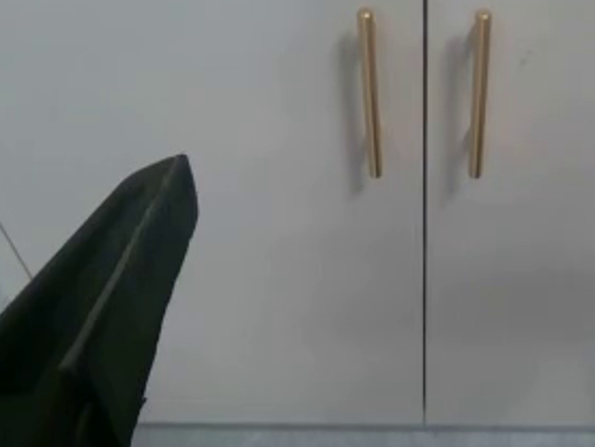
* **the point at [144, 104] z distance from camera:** 54.5 centimeters
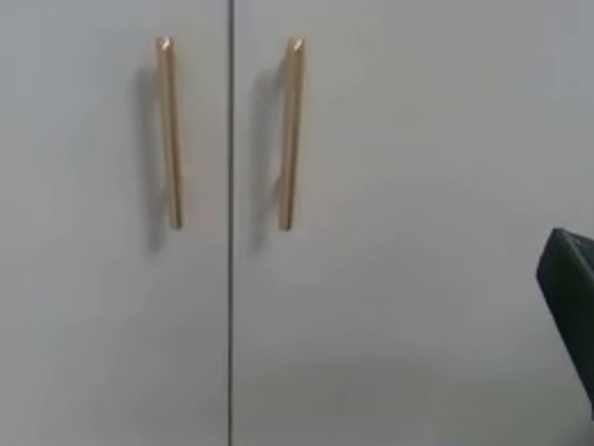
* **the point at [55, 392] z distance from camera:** 66.2 centimeters
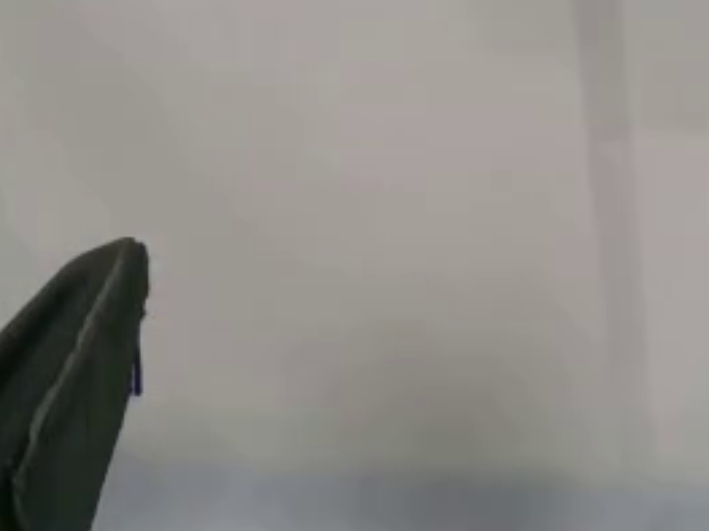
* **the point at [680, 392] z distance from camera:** 60.5 centimeters
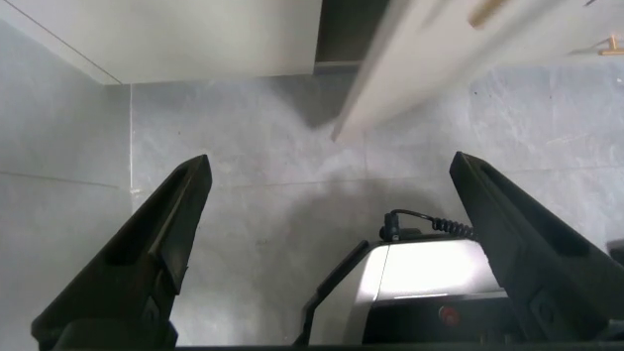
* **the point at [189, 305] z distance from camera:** 72.3 centimeters
